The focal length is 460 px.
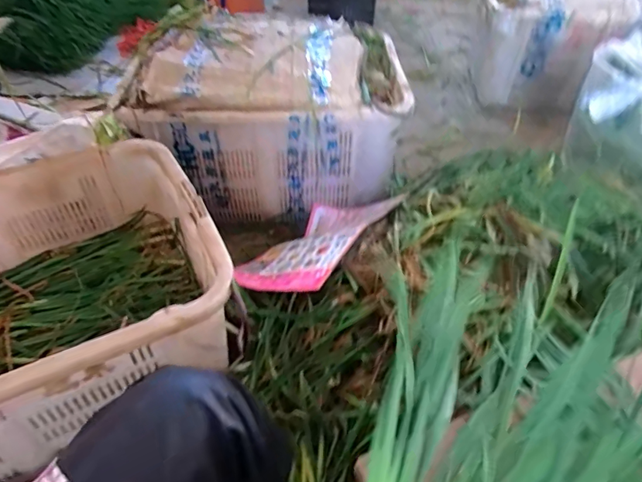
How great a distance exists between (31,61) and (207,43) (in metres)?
0.977

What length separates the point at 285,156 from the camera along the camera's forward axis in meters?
1.044

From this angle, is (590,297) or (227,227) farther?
(227,227)

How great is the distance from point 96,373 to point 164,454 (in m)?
0.287

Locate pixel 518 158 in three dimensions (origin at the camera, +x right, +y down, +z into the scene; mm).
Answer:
(443, -185, 1030)

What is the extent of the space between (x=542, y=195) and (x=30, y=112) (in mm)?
1527

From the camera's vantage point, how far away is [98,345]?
1.851 ft

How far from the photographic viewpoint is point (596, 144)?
39.92 inches

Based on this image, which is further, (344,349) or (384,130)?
(384,130)

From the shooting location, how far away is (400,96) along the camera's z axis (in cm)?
101.8

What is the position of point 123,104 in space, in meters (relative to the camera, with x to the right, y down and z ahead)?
(-0.414, -0.286, 0.964)

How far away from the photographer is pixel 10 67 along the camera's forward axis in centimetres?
163.9

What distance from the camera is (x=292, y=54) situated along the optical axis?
1.066 m

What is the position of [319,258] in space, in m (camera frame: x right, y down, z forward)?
(-0.002, 0.033, 0.864)

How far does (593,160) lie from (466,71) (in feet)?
3.226

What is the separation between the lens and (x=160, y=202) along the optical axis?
100.4 centimetres

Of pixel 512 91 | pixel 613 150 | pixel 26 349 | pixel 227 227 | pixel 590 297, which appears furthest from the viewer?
pixel 512 91

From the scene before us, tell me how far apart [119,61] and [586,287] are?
167.7cm

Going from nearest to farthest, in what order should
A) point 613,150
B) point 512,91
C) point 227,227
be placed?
point 613,150 < point 227,227 < point 512,91

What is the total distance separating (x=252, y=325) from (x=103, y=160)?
414 mm

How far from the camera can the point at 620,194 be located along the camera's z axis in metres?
0.957

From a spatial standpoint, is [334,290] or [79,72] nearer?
[334,290]

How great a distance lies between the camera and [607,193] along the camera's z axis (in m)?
0.953
